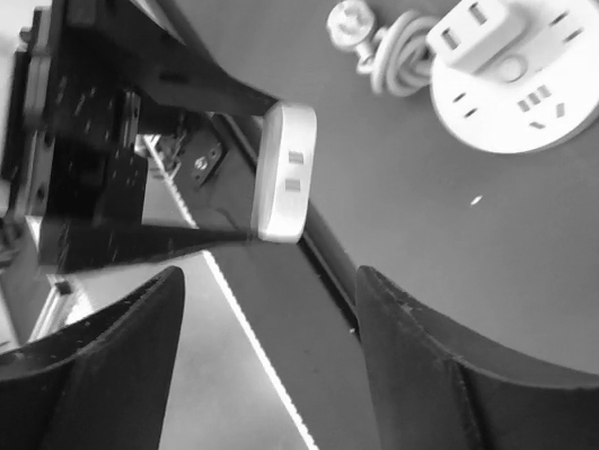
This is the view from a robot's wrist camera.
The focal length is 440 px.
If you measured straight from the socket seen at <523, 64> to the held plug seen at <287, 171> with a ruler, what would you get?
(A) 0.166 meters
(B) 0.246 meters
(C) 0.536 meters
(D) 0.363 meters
(A)
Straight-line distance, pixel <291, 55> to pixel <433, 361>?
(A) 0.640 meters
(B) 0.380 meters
(B)
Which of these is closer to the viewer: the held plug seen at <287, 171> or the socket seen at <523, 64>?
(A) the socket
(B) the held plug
(B)
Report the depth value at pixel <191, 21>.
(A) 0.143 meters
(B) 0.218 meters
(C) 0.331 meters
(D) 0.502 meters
(D)
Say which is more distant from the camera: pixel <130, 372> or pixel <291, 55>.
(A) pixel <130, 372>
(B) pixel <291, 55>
(B)
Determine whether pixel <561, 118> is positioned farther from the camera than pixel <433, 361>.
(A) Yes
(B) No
(A)
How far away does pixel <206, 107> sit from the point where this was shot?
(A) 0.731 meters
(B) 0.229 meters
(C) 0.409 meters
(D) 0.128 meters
(B)
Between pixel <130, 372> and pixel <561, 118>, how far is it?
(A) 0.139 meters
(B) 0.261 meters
(B)
